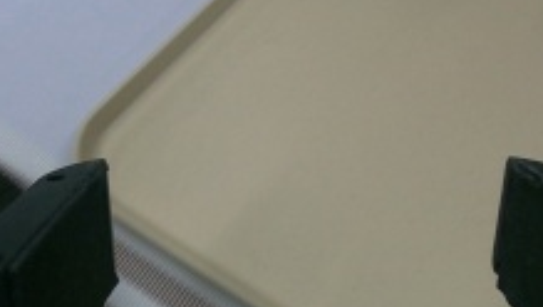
Operator: I need to know which is nearer the camera, point (278, 226) or point (435, 77).
Robot: Point (278, 226)
Operator: How far is point (45, 107) away from point (236, 159)? Report lengths in mm.
Robot: Approx. 100 millimeters
Operator: For this image, determine the depth of point (162, 305). Report lengths in mm.
Robot: Approx. 213 millimeters
Operator: What distance is point (45, 107) from the camera at? Report lengths in mm.
Robot: Approx. 264 millimeters
